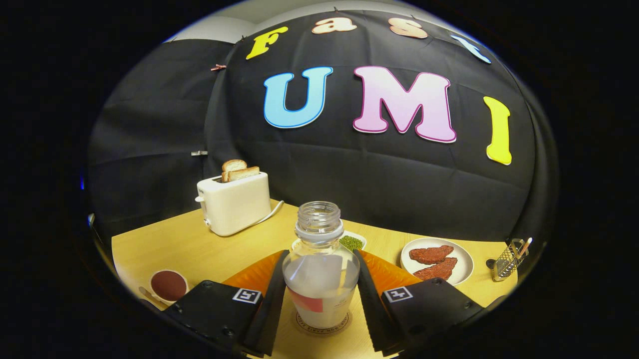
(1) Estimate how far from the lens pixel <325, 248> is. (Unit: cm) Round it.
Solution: About 10 cm from the camera.
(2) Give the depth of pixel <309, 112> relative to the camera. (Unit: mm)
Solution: The depth is 535 mm.
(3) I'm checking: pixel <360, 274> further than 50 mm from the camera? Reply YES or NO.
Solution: YES
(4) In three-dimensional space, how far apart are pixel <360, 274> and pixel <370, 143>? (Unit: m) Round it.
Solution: Approximately 0.45 m.
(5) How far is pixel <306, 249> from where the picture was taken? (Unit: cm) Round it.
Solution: Roughly 11 cm from the viewpoint.
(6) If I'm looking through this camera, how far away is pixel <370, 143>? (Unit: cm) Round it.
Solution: Pixel <370, 143> sits about 48 cm away.
